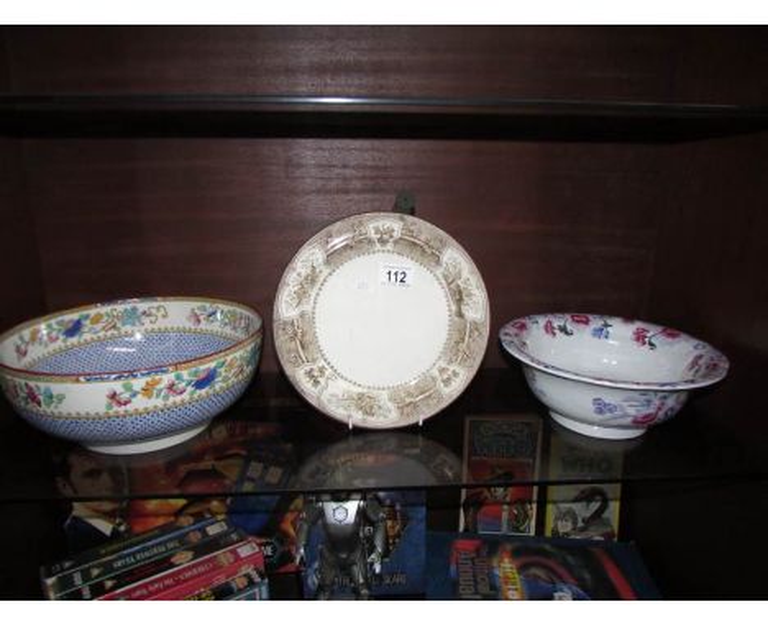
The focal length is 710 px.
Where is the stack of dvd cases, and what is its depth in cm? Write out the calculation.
Pixel: (164, 567)
Endpoints: (41, 576), (263, 558)
Apparent size = √((263 - 41)² + (576 - 558)²) = 223 px
Physical size ≈ 23.5 cm
Distance from the camera = focal length × physical size / apparent size = 710 × 23.5 / 223 = 74.8 cm
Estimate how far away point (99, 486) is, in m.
0.687
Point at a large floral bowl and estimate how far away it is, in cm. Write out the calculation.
Pixel: (609, 370)
Endpoints: (502, 345), (719, 379)
Apparent size = √((719 - 502)² + (379 - 345)²) = 220 px
Physical size ≈ 23.6 cm
Distance from the camera = focal length × physical size / apparent size = 710 × 23.6 / 220 = 76.2 cm
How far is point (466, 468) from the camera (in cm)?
73.3
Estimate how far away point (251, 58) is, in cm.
80.0
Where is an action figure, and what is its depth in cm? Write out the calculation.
Pixel: (345, 540)
Endpoints: (342, 493), (356, 598)
Apparent size = √((356 - 342)² + (598 - 493)²) = 106 px
Physical size ≈ 12.2 cm
Distance from the camera = focal length × physical size / apparent size = 710 × 12.2 / 106 = 81.7 cm
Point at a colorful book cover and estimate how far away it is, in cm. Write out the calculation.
Pixel: (534, 570)
Endpoints: (427, 565), (649, 575)
Apparent size = √((649 - 427)² + (575 - 565)²) = 222 px
Physical size ≈ 27.0 cm
Distance from the camera = focal length × physical size / apparent size = 710 × 27.0 / 222 = 86.4 cm
